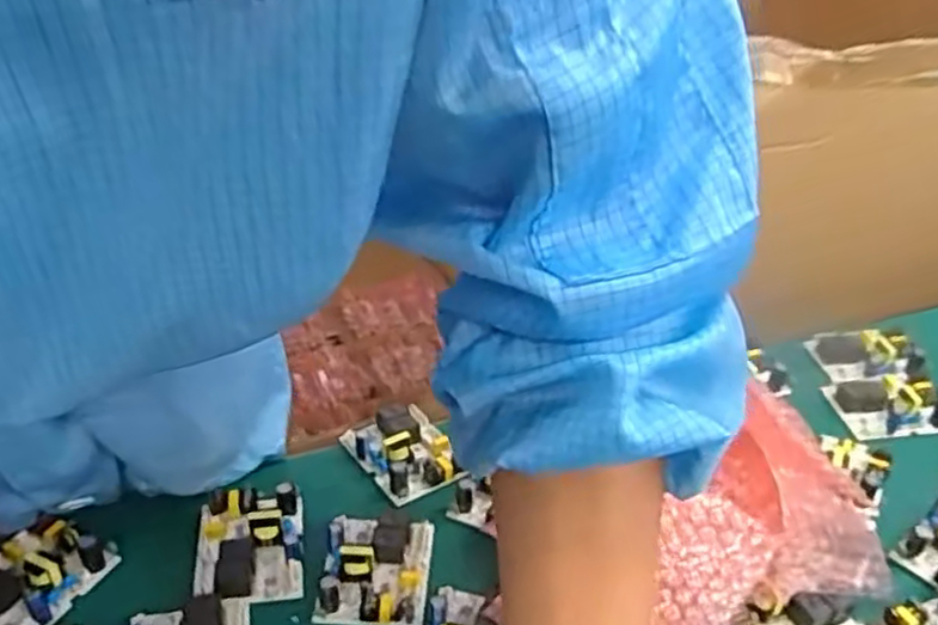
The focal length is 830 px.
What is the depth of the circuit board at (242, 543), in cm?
50.3
